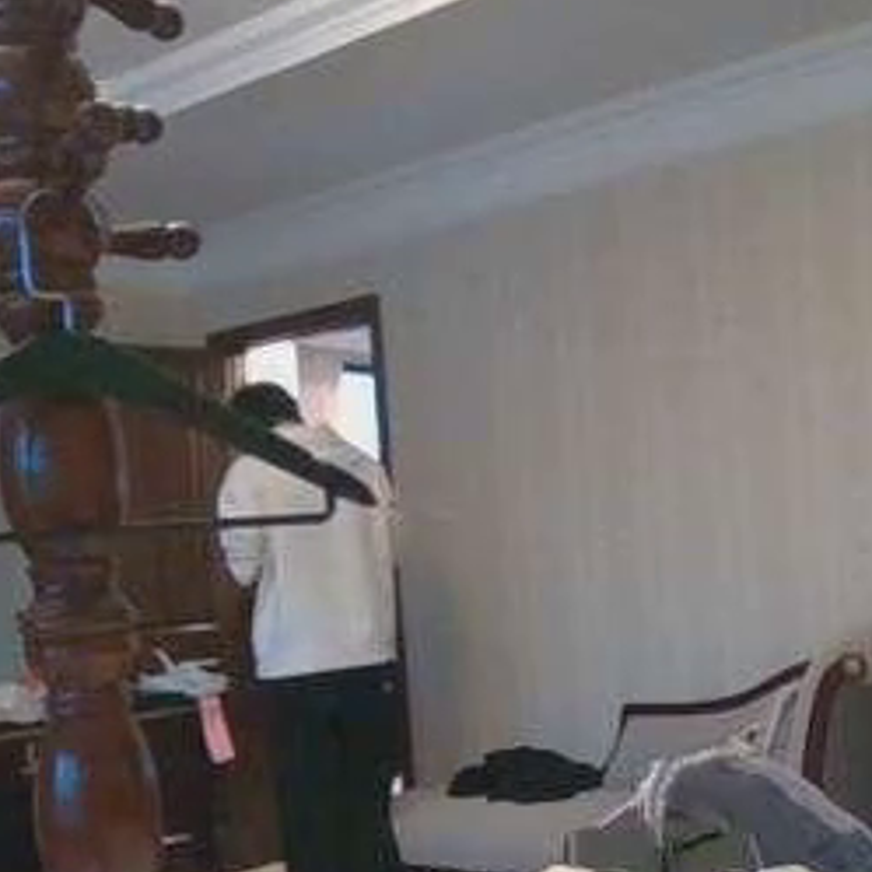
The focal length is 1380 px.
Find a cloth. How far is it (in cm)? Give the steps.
Location: (337, 719)
Opposite edges: (278, 806), (386, 802)
Apparent size = sqrt((386 - 278)^2 + (806 - 802)^2) = 108 px
True size: about 29.6 cm
Depth = focal length * true size / apparent size = 1380 * 29.6 / 108 = 378.2 cm
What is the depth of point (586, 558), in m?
4.404
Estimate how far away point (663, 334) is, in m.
4.223
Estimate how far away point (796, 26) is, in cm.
374.7
